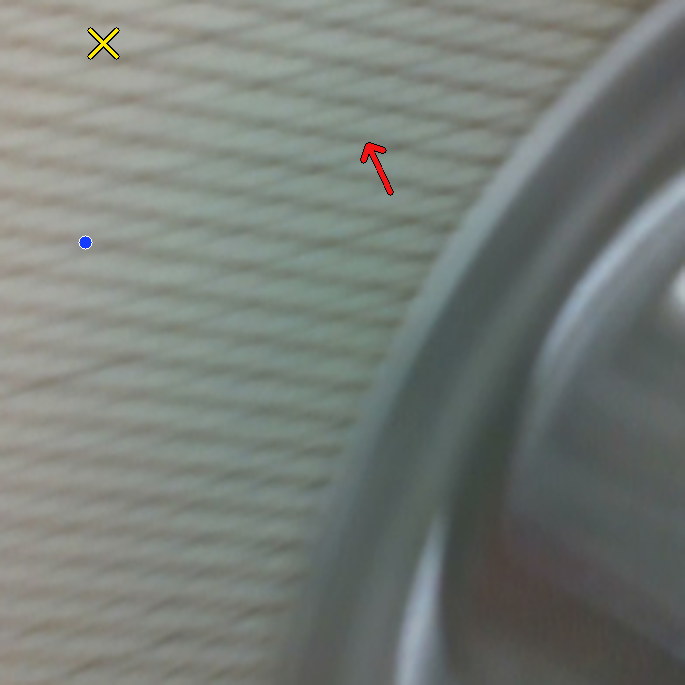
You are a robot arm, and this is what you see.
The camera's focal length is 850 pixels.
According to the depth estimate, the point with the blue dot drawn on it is 9.1 cm from the camera.
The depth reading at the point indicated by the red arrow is 9.4 cm.
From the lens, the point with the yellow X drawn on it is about 9.0 cm away.
